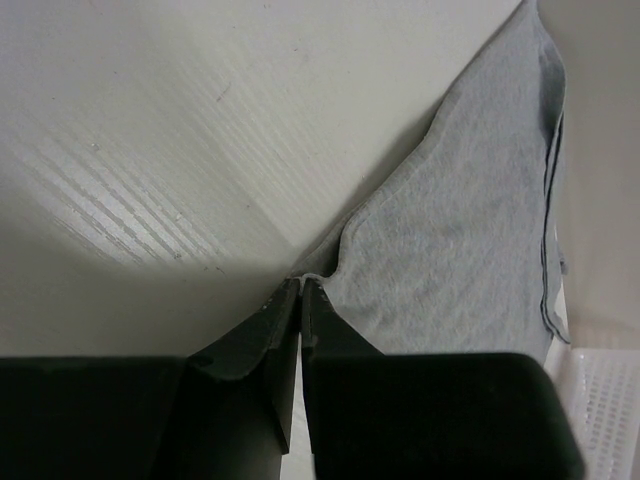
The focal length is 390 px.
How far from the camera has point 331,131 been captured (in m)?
0.161

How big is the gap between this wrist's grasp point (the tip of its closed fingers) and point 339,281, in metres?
0.026

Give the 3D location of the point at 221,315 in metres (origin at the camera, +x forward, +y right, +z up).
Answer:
(0.134, -0.031, -0.024)

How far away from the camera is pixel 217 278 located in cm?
13.1

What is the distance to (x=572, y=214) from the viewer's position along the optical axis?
469mm

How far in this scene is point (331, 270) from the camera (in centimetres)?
17.1

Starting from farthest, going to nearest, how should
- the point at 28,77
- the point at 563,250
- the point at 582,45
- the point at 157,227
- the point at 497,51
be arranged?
the point at 563,250
the point at 582,45
the point at 497,51
the point at 157,227
the point at 28,77

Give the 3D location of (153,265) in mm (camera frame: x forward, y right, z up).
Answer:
(114, -47, -6)

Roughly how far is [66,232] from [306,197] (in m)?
0.085

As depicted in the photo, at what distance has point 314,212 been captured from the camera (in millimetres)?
160

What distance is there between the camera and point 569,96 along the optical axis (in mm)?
359

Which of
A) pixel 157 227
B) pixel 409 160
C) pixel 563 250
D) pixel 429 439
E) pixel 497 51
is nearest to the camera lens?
pixel 429 439

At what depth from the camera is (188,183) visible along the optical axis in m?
0.118

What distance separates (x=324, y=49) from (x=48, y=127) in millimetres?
103

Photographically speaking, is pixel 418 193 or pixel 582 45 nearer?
pixel 418 193

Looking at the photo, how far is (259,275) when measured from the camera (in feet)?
0.473

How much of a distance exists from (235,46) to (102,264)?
3.08 inches

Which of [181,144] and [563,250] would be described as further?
[563,250]

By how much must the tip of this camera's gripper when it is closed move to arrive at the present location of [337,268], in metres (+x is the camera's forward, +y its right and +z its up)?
(0.020, 0.016, 0.007)

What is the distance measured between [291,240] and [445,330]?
15.7 centimetres

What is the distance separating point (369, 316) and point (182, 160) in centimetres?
11.7

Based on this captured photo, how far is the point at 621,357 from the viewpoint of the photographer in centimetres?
60.2

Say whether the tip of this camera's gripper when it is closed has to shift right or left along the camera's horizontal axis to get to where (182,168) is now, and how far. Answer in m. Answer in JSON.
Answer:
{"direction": "left", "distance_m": 0.034}

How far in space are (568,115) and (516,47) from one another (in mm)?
125

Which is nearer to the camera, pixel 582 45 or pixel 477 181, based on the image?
pixel 477 181

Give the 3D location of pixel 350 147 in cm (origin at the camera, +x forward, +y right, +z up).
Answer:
(17.1, 1.7, 4.3)

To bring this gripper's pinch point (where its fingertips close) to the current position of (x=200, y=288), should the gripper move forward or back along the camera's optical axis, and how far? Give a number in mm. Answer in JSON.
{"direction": "back", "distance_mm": 23}
